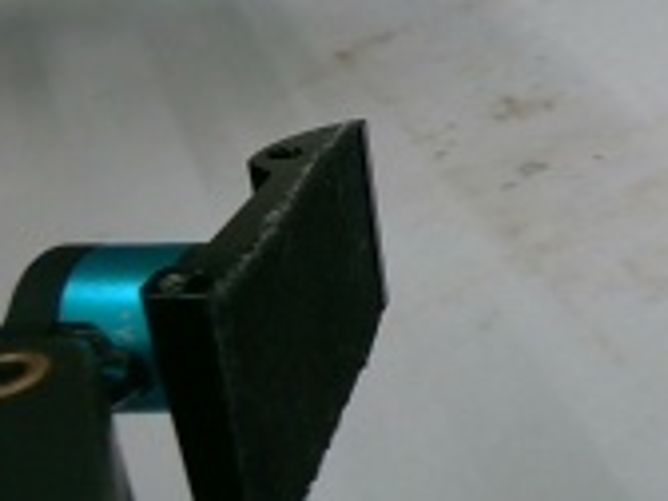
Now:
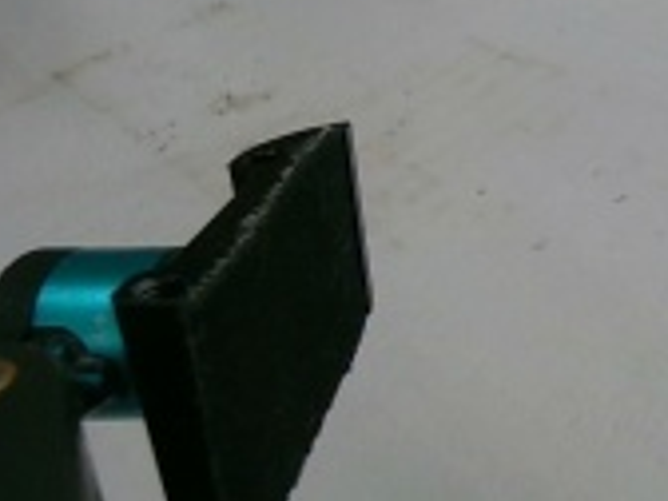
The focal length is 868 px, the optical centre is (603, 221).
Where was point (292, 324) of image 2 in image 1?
on the gripper
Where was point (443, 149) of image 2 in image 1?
out of view
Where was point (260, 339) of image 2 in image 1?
on the gripper
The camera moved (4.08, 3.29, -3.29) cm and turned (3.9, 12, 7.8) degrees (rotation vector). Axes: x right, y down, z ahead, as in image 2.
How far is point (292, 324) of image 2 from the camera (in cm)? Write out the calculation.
Same point in image 1: it moves with the camera, so can't triangulate
Estimated depth ≈ 9.0 cm
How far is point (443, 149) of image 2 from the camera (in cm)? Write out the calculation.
Same point in image 1: out of view, so can't triangulate
Estimated depth ≈ 29.2 cm
